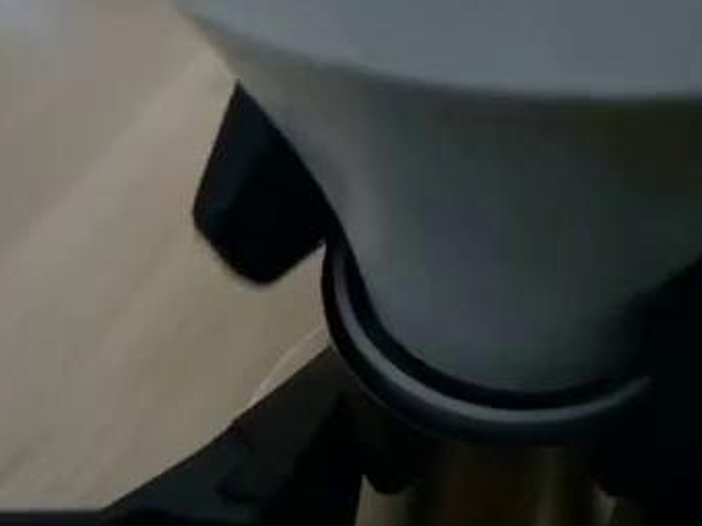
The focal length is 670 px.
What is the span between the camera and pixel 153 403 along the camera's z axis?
15.4 cm

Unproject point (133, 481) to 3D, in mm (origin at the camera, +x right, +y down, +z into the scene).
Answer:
(-44, 45, 142)

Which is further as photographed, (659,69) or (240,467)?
(240,467)

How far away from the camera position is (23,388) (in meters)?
0.163

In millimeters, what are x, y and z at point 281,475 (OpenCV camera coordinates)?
(-6, 20, 65)

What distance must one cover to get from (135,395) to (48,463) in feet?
0.070

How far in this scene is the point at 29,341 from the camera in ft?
0.563

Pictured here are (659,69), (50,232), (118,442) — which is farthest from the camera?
(50,232)

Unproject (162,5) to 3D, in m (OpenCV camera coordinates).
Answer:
(-0.075, -0.104, 0.277)

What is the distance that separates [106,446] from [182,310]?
36mm

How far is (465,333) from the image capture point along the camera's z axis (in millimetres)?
65

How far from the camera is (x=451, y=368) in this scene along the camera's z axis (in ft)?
0.239

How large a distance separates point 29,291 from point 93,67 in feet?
0.344

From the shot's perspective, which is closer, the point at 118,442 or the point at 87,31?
the point at 118,442

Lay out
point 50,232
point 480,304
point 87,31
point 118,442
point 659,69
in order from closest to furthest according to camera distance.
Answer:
point 659,69, point 480,304, point 118,442, point 50,232, point 87,31

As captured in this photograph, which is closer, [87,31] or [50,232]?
[50,232]

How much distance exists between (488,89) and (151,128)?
0.656ft

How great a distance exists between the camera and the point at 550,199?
4.5 centimetres

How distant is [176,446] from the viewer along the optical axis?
14.6cm

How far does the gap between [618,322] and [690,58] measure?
0.100 ft

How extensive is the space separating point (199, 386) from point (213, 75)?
0.414 feet

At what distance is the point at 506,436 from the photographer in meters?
0.071

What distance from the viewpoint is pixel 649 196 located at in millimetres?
43
